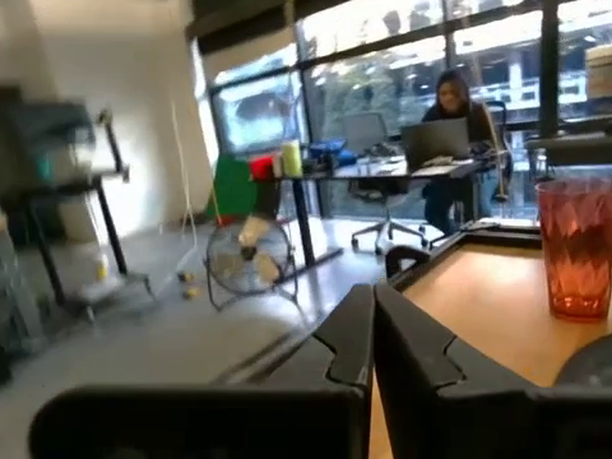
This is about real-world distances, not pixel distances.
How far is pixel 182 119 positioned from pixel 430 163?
401.0 centimetres

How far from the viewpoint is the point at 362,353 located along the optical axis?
68 millimetres

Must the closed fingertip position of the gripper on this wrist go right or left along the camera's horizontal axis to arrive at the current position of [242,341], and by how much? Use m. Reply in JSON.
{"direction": "left", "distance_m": 0.373}

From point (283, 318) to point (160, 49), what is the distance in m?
4.130

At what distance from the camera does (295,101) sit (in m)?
4.633

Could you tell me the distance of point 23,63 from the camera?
168.19 inches

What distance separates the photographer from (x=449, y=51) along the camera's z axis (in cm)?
338.6

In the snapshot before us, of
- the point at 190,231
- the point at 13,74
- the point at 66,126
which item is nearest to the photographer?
the point at 66,126

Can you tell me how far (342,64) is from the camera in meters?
4.107

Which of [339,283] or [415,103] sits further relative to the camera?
[415,103]

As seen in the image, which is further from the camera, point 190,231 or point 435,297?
point 190,231

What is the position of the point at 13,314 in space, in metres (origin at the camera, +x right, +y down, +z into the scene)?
(-1.930, 0.562, 2.830)

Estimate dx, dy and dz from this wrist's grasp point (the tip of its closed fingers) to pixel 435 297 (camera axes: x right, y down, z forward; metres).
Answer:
(0.174, 0.081, 0.489)

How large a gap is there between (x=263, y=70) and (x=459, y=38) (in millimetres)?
2336

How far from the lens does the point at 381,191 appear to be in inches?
131.15

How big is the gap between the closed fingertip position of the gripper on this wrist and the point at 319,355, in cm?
4.4

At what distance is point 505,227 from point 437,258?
7.67 inches

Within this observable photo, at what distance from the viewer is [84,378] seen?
7.497 ft

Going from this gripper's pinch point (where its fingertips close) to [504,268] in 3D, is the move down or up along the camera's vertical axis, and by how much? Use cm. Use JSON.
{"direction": "down", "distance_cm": 4.4}

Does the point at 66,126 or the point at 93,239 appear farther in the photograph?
the point at 93,239

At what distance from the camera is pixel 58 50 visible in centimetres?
443.7

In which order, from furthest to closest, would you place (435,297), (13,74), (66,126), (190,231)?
(190,231) → (13,74) → (66,126) → (435,297)

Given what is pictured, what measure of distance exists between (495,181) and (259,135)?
10.818ft

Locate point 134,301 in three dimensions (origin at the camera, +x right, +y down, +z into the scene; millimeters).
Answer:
(-1332, 564, 3296)

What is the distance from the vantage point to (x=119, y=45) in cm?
483.2

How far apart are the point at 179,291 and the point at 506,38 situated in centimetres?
324.3

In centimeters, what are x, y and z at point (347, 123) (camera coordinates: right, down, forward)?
(37.4, -94.6, 365.5)
